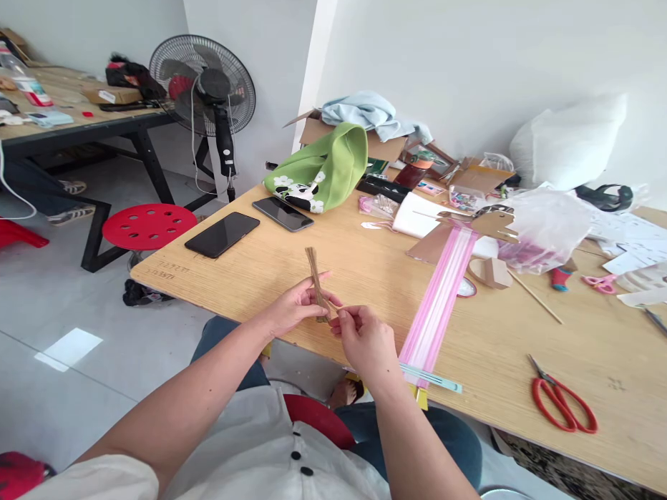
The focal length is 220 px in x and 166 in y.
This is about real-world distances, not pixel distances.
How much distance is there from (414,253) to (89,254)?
142.1cm

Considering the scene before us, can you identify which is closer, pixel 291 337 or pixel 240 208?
pixel 291 337

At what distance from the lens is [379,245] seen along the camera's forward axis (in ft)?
1.864

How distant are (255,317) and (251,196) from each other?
0.436 metres

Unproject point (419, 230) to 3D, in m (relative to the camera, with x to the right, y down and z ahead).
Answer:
(0.222, -0.068, 0.645)

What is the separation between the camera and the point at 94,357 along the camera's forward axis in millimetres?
777

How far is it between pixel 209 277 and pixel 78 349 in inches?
40.93

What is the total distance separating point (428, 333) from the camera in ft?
1.262

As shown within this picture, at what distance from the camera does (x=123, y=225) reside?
71.6 cm

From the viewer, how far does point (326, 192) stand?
56.8cm

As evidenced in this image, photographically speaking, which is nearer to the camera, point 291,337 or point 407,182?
point 291,337

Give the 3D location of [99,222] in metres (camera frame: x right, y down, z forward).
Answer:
(-1.071, -0.171, 0.855)

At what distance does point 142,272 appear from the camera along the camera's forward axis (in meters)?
0.347

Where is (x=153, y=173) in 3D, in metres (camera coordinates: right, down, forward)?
(-0.912, -0.522, 0.994)

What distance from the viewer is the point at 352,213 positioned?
2.129ft

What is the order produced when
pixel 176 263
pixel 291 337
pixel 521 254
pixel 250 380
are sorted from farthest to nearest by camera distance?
pixel 521 254 > pixel 250 380 > pixel 176 263 > pixel 291 337

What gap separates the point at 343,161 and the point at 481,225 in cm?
32.6

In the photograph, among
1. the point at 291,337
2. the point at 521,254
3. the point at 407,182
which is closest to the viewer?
the point at 291,337

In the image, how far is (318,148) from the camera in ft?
1.918

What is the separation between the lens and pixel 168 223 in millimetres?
777

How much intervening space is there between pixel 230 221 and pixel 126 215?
1.073m

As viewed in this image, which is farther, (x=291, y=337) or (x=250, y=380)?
(x=250, y=380)

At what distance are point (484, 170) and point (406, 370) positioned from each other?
33.86 inches
